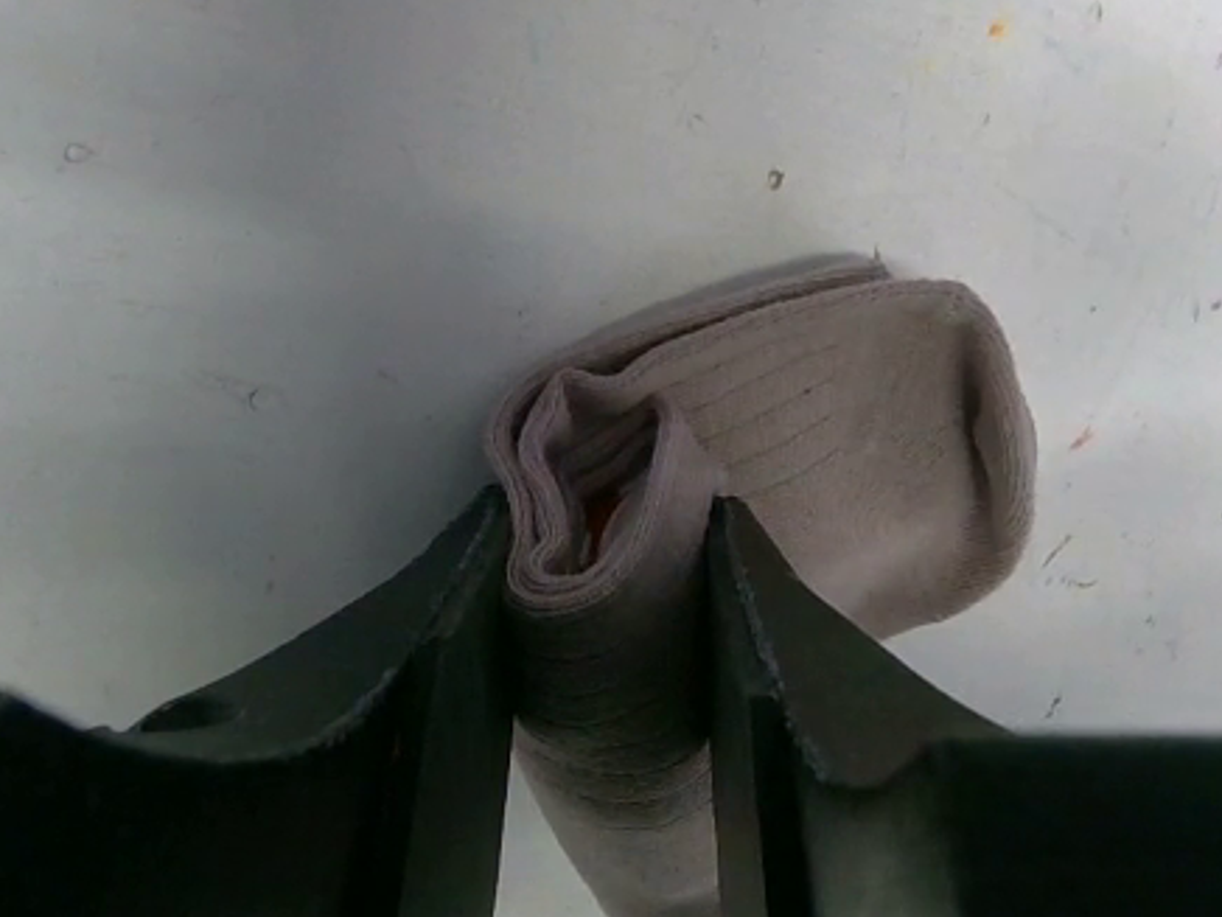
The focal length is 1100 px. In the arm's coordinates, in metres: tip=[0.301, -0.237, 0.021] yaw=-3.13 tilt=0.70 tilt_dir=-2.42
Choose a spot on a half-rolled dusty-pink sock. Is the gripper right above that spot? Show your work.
Half-rolled dusty-pink sock: pixel (845, 399)
Going straight down, the gripper lands at: (619, 516)
Offset right in the picture ≈ 0.043 m
Offset up in the picture ≈ 0.006 m
Picture right, in the arm's axes = (cos(yaw), sin(yaw)) = (cos(-3.13), sin(-3.13)) = (-1.000, -0.012)
Picture up, in the arm's axes = (-sin(yaw), cos(yaw)) = (0.012, -1.000)
Move = offset right × picture right + offset up × picture up = 0.043 × (-1.000, -0.012) + 0.006 × (0.012, -1.000) = (-0.043, -0.007) m
Goal = tip + move = (0.301, -0.237) + (-0.043, -0.007) = (0.258, -0.244) m
Length of the move = √((-0.043)² + (-0.007)²) = 0.044 m
Lined up (within 0.02 m)? 0.044 ≥ 0.02, so no
